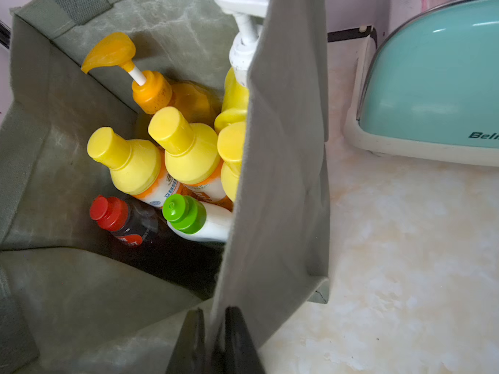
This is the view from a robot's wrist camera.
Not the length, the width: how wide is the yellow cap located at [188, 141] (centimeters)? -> 4.6 cm
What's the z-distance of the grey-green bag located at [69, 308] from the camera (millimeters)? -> 179 mm
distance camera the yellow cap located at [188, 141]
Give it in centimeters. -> 20.1 cm
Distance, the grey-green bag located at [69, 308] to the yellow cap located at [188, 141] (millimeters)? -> 146 mm
